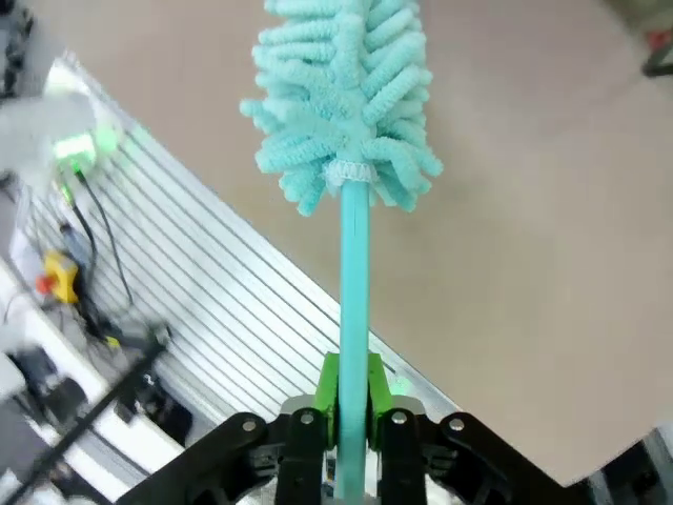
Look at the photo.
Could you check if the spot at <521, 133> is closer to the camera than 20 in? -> Yes.
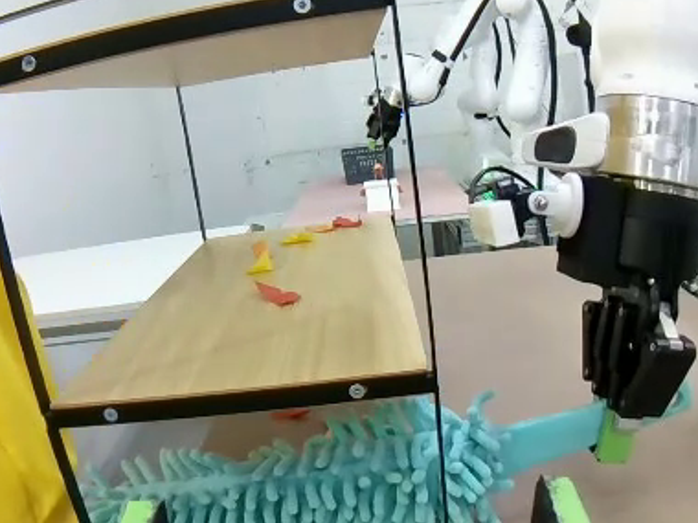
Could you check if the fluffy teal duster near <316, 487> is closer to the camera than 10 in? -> No.
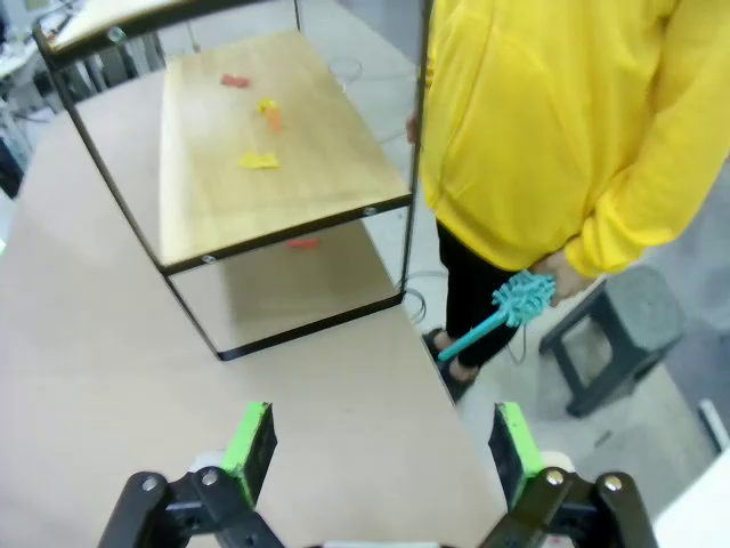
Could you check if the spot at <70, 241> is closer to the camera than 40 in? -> Yes.
